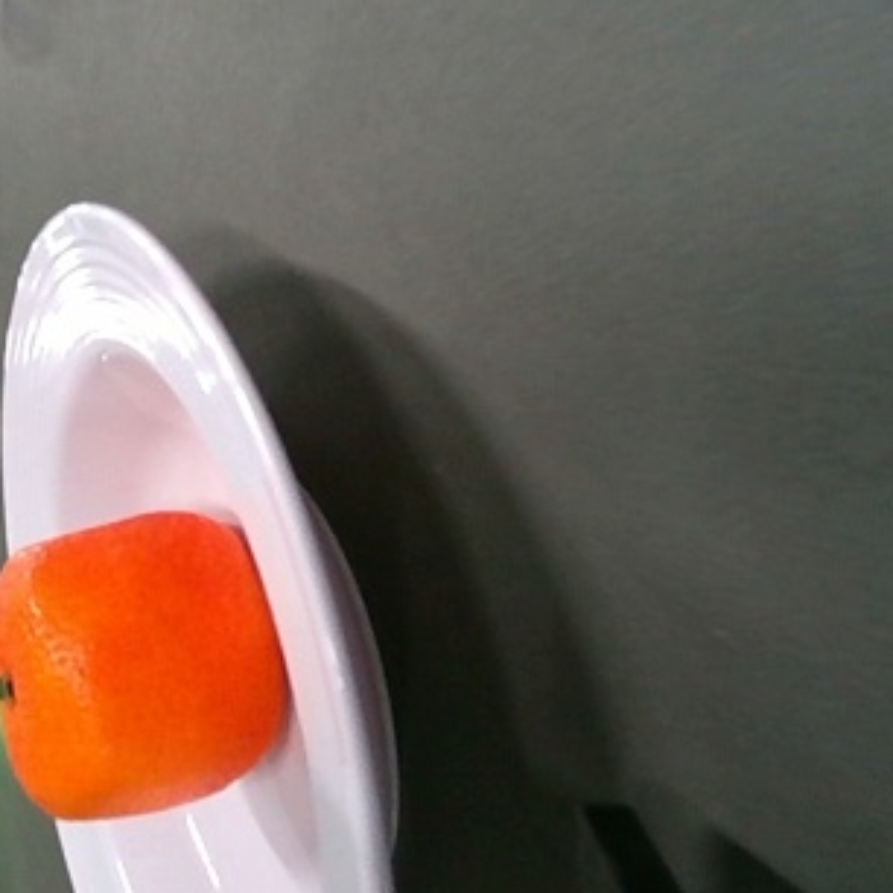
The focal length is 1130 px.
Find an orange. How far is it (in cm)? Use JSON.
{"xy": [135, 663], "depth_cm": 21.8}
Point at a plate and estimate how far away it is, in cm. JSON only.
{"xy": [229, 471], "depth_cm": 17.1}
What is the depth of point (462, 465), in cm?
17.5
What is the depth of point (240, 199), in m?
0.238
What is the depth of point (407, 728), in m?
0.202
